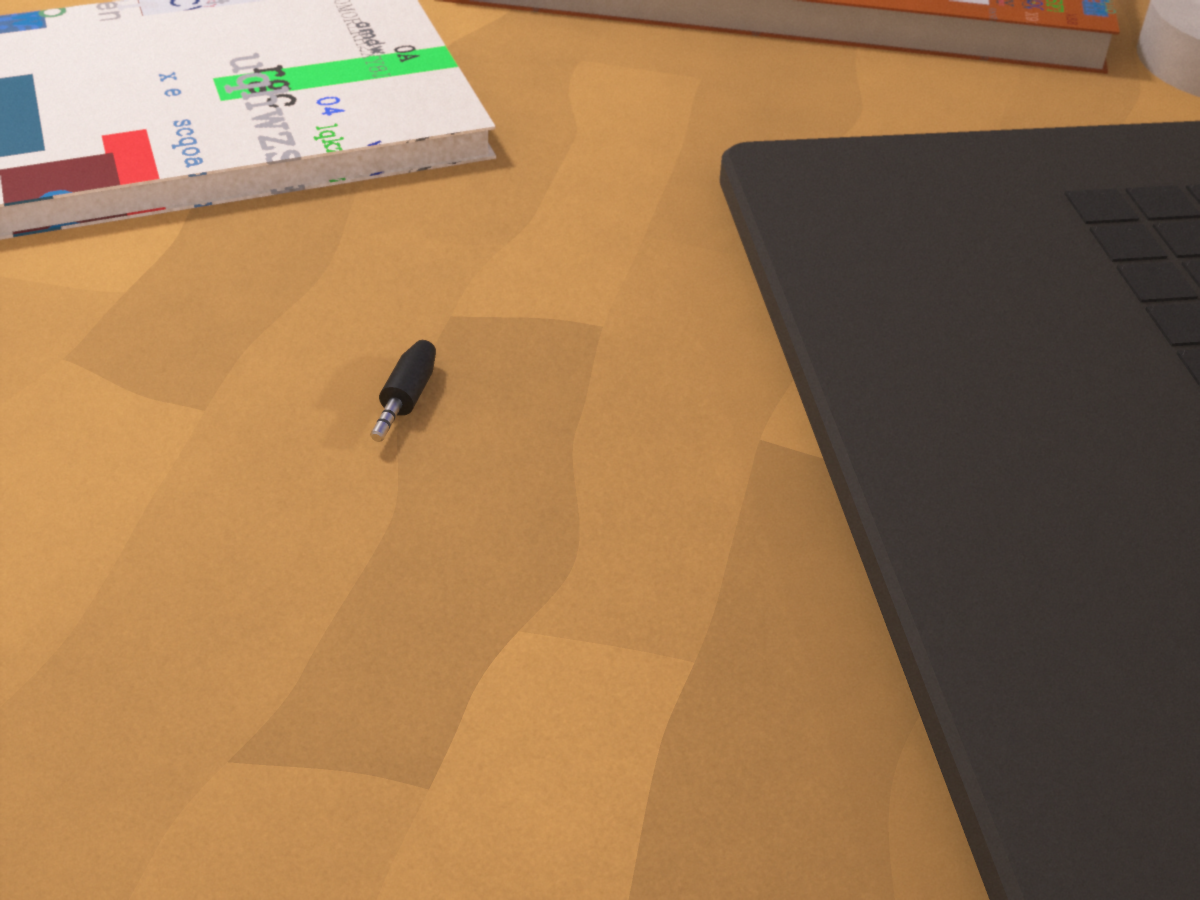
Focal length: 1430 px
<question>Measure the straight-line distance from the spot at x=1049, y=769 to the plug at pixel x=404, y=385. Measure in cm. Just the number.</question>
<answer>17.4</answer>
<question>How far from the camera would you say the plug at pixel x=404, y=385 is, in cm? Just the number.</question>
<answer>35.2</answer>
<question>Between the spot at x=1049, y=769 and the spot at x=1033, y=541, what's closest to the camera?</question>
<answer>spot at x=1049, y=769</answer>
